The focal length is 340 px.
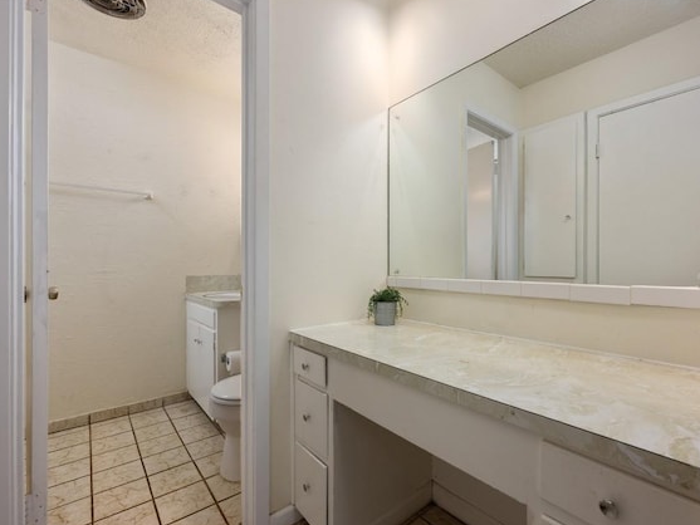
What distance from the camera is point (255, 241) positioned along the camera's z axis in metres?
1.26

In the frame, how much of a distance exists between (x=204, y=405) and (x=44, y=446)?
1.19 m

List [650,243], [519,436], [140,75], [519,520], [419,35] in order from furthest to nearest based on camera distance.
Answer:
[140,75], [419,35], [519,520], [650,243], [519,436]

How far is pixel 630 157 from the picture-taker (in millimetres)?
962

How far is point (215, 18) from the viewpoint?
1.89 meters

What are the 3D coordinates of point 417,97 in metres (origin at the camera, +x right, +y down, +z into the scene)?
(0.33, -0.78, 1.58)

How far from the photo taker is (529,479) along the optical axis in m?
0.64

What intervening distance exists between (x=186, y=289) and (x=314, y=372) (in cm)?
178

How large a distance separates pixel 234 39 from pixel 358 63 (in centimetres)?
99

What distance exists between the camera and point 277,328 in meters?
1.33

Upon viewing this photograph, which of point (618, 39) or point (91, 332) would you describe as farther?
point (91, 332)

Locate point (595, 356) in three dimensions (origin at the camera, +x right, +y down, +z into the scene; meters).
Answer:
(0.74, 0.28, 0.97)

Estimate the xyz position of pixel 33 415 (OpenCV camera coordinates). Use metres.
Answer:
(-0.94, 0.46, 1.06)

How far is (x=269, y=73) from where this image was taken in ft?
4.27

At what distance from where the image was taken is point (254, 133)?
1268 millimetres

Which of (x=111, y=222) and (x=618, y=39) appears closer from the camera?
(x=618, y=39)

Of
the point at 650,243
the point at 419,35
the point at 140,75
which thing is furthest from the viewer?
the point at 140,75

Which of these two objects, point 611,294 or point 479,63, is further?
point 479,63

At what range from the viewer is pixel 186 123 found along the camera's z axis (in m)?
2.60

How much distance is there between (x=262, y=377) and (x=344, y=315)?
0.44 meters

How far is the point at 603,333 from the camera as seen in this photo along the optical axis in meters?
0.99

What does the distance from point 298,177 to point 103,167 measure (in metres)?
1.69

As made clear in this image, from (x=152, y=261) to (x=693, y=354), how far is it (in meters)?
2.83
